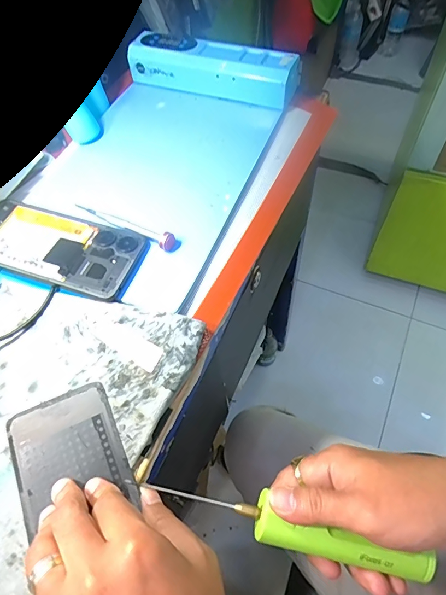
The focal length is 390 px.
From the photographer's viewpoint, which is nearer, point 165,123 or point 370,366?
point 165,123

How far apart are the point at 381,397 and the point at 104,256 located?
3.362 feet

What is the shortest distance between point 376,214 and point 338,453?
4.352 feet

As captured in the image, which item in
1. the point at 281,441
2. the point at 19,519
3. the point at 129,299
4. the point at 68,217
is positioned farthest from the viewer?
the point at 281,441

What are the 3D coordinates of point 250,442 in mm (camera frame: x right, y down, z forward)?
(37, 197, 524)

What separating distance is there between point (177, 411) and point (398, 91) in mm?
1984

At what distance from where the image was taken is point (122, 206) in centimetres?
40.0

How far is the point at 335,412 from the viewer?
1109 millimetres

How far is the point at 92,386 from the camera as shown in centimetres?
30.7

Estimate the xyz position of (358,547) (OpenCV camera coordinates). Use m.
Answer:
(0.091, 0.168, 0.260)

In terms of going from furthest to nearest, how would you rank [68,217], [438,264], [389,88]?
[389,88] > [438,264] > [68,217]

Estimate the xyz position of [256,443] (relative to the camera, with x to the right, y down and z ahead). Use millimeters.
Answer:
(45, 194, 513)

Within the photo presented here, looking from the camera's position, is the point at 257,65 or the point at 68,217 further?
the point at 257,65

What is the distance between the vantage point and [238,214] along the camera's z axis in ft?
1.290

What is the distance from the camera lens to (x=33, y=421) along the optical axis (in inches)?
11.57

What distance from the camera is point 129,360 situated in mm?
317

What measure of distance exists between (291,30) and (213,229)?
137.8cm

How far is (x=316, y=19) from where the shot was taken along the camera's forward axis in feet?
4.538

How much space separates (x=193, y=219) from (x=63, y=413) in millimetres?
212

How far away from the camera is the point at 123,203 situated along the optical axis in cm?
40.3

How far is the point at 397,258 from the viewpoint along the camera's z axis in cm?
116.0

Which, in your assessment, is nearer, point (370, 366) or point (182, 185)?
point (182, 185)

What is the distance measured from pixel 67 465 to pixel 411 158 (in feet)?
3.016
